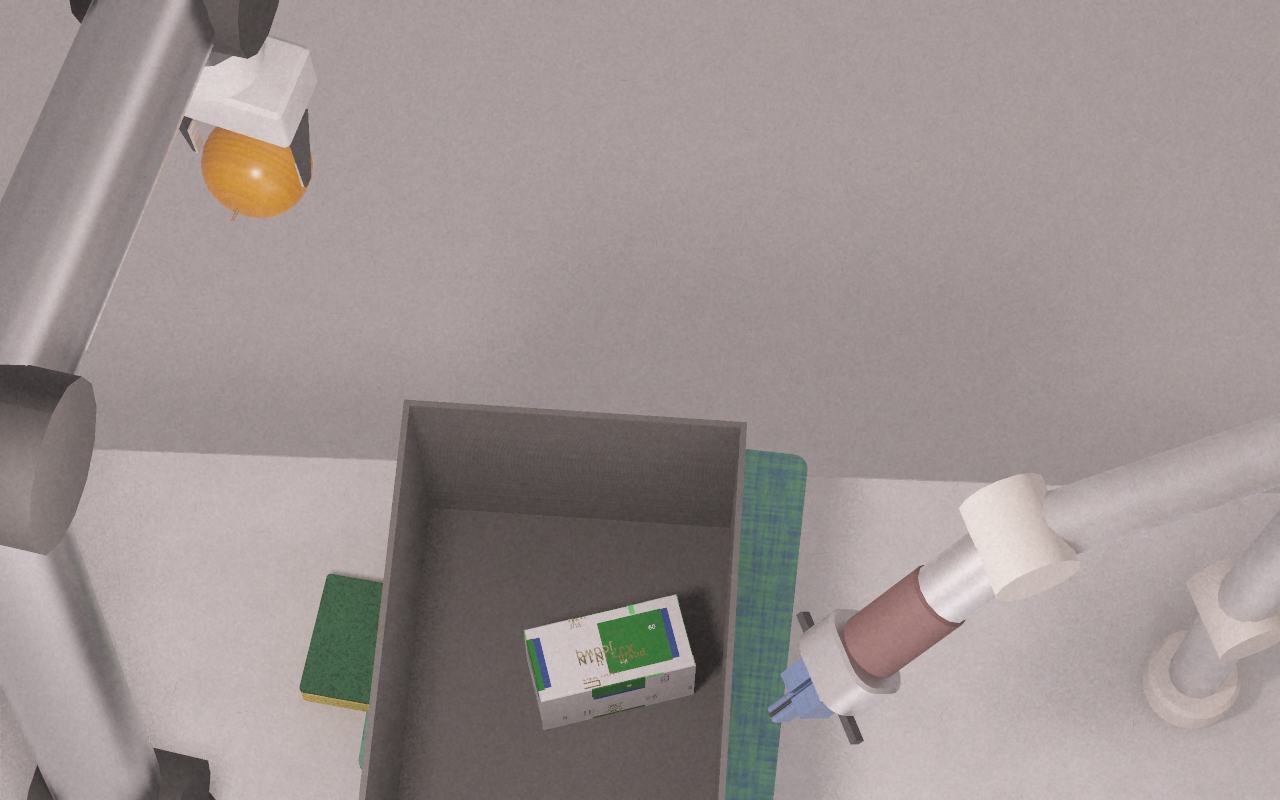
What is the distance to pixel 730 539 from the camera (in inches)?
85.51

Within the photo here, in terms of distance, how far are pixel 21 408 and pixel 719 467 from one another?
782mm

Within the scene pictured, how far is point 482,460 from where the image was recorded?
6.946 feet

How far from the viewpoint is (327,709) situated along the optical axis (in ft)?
7.083

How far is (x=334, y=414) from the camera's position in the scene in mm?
3002

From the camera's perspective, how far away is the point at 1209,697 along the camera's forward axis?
2.129 meters

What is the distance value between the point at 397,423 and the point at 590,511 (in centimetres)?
82.8

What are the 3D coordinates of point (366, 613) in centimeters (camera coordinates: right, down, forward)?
(-22.1, 17.2, 215.9)

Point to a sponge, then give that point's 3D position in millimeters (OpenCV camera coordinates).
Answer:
[343, 644], at (-238, 196, 2149)

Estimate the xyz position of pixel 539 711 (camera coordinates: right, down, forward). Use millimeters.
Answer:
(-81, 251, 2155)

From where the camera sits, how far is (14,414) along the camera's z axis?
55.84 inches

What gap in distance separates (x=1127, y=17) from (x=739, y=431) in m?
1.374

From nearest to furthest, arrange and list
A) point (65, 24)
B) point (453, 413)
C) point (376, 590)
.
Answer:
1. point (453, 413)
2. point (376, 590)
3. point (65, 24)

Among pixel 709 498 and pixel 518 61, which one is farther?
pixel 518 61

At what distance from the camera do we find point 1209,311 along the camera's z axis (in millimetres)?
3056

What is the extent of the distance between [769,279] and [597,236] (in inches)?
8.07

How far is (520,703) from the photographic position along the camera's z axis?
2.158 m

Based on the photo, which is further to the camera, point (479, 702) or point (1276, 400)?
point (1276, 400)
